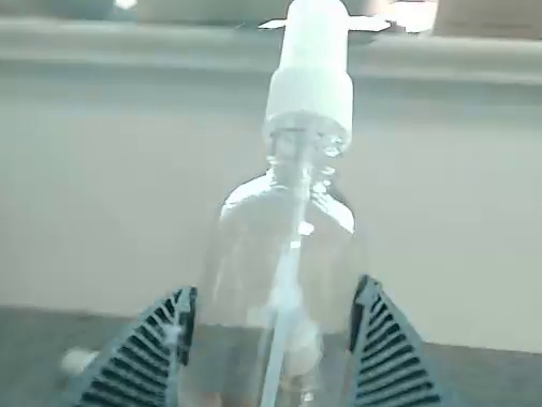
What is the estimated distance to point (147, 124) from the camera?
43.3cm

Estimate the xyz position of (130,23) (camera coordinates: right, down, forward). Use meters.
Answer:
(-0.113, -0.145, 0.395)

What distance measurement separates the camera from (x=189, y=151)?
17.09 inches

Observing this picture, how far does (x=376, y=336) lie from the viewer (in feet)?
0.34

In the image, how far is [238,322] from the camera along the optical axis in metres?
0.12

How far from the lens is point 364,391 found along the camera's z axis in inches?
3.67

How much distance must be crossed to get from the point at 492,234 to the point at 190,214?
26.7 cm

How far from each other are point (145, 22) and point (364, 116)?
193 mm

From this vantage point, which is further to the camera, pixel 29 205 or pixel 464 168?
pixel 29 205

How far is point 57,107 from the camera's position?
441mm

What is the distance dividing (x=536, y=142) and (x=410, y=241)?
128 millimetres

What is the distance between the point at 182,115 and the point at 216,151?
42 mm

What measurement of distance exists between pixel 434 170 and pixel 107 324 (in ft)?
1.09

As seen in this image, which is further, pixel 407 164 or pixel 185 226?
pixel 185 226

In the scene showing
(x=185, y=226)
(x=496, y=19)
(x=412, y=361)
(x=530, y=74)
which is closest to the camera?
(x=412, y=361)

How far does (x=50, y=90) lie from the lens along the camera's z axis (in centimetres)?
43.7

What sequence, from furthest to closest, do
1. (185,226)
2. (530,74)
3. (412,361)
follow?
(185,226) → (530,74) → (412,361)

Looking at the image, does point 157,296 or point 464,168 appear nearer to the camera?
point 464,168

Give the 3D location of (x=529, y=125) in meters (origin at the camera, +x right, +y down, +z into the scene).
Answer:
(0.204, -0.062, 0.378)

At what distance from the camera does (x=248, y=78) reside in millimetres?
405

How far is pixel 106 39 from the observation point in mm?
395

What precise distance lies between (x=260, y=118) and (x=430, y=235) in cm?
18.0

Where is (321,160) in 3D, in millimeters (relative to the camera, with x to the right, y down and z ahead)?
(13, -11, 127)
